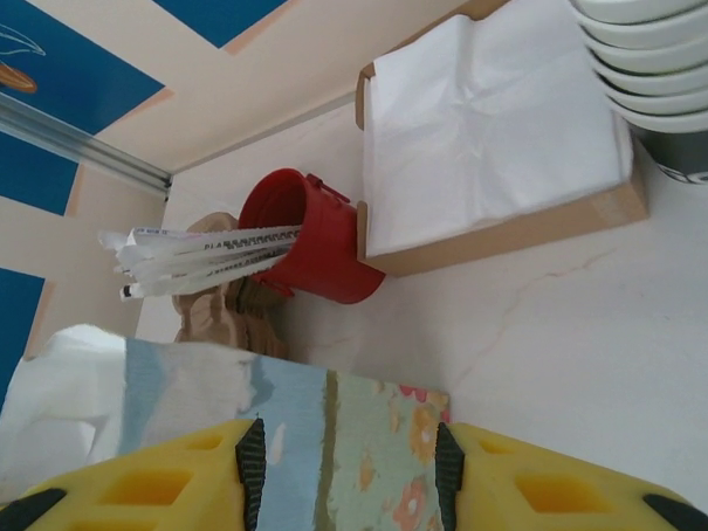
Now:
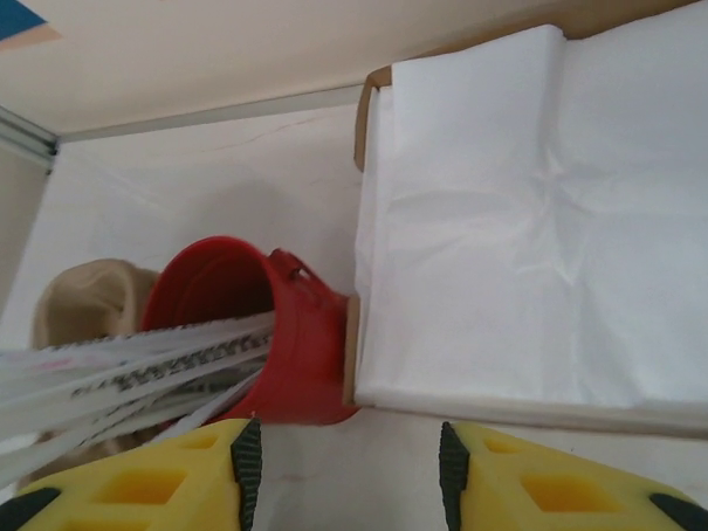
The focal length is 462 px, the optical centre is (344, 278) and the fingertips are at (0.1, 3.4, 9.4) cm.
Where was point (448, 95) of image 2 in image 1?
[407, 71]
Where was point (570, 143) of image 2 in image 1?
[478, 80]
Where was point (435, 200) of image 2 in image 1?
[405, 135]
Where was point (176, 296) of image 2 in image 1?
[255, 217]
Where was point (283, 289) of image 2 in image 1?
[312, 191]
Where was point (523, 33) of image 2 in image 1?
[445, 23]
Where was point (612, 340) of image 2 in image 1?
[502, 181]
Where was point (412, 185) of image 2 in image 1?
[392, 130]
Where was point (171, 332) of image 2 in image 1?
[253, 229]
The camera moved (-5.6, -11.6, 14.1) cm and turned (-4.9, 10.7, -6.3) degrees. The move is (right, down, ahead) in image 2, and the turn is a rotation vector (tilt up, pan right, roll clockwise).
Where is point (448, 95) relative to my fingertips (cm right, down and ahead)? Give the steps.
Same point in image 1: (407, 71)
Lens distortion: small
Without the rotation = (407, 71) rotated by (4.9, -10.7, 6.3) degrees = (346, 28)
Parallax in x = 346 - 448 = -102 px
Pixels from centre = 346 - 344 = 2 px
Depth = (focal length × move right - pixels from centre × move ahead) / parallax = (462 × (-5.6) - 2 × 14.1) / (-102) = (-2587.2 - 28.2) / (-102) = -2615.4 / (-102) = 25.6 cm
Right of the camera ≈ 5.9 cm
Down from the camera ≈ -10.3 cm
From the fingertips = (right, down, depth) - fingertips = (5.9, -10.3, 25.6) - (0.1, 3.4, 9.4) = (5.8, -13.7, 16.2) cm
Between the fingers? no
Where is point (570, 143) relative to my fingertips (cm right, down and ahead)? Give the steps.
Same point in image 1: (478, 80)
Lens distortion: small
Without the rotation = (478, 80) rotated by (4.9, -10.7, 6.3) degrees = (415, 52)
Parallax in x = 415 - 570 = -155 px
Pixels from centre = 415 - 344 = 71 px
Depth = (focal length × move right - pixels from centre × move ahead) / parallax = (462 × (-5.6) - 71 × 14.1) / (-155) = (-2587.2 - 1001.1) / (-155) = -3588.3 / (-155) = 23.2 cm
Right of the camera ≈ 11.5 cm
Down from the camera ≈ -6.9 cm
From the fingertips = (right, down, depth) - fingertips = (11.5, -6.9, 23.2) - (0.1, 3.4, 9.4) = (11.4, -10.3, 13.8) cm
Between the fingers? no
